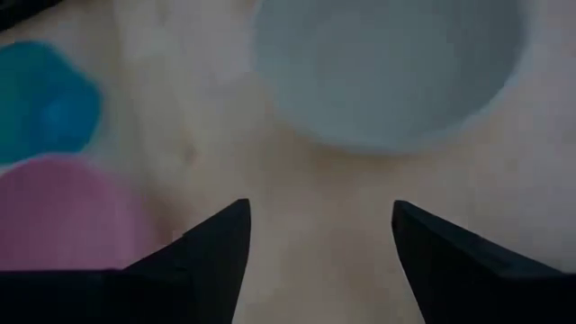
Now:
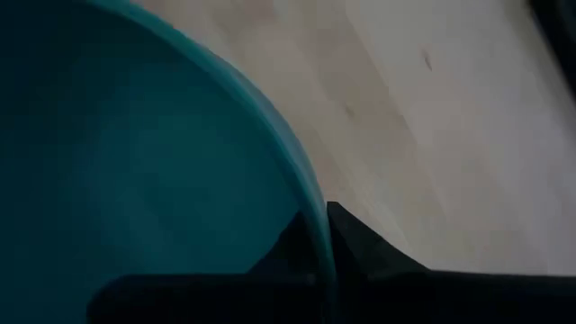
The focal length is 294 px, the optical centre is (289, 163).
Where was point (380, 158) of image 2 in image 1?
out of view
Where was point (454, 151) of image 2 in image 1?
out of view
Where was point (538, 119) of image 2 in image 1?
out of view
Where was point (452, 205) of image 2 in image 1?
out of view
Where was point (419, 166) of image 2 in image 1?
out of view
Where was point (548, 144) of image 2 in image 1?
out of view
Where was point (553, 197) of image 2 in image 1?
out of view
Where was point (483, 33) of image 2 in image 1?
out of view
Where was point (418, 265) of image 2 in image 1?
on the gripper
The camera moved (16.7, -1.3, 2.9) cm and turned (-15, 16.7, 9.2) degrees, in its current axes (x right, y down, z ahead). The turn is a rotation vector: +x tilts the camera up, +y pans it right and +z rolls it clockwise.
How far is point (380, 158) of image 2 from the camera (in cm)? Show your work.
Match in image 1: out of view, so can't triangulate
Estimated depth ≈ 22.9 cm
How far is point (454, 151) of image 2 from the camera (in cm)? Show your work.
Match in image 1: out of view, so can't triangulate
Estimated depth ≈ 23.3 cm
